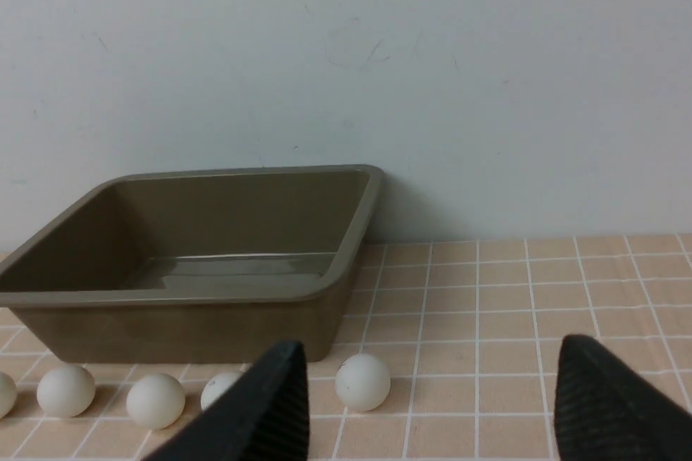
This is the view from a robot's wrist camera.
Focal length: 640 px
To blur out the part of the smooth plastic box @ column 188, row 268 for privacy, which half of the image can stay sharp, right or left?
right
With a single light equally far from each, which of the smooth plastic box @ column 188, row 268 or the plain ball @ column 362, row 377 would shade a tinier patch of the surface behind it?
the plain ball
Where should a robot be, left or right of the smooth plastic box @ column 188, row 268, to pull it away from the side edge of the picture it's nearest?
right
